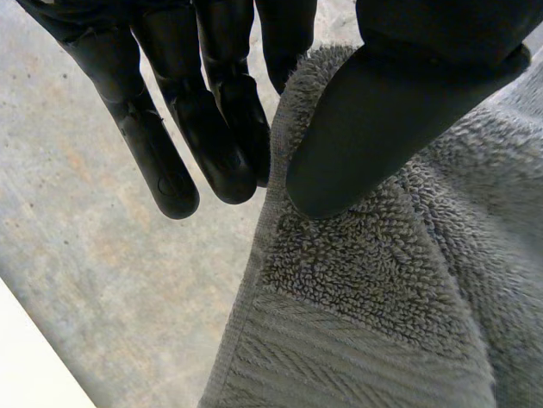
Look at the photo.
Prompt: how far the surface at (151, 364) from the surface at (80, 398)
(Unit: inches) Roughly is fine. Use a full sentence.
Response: The surface at (80, 398) lies at a distance from the surface at (151, 364) of about 5in.

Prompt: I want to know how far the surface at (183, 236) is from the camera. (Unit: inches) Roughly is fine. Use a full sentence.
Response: The distance from the camera to the surface at (183, 236) is 27in.

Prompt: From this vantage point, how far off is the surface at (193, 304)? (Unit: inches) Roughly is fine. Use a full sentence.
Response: Judging by eye, the surface at (193, 304) is 27in from the camera.

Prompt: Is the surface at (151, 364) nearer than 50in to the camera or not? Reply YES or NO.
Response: YES

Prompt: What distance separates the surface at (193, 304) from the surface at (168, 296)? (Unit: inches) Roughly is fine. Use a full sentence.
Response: The straight-line distance between the surface at (193, 304) and the surface at (168, 296) is 2in.

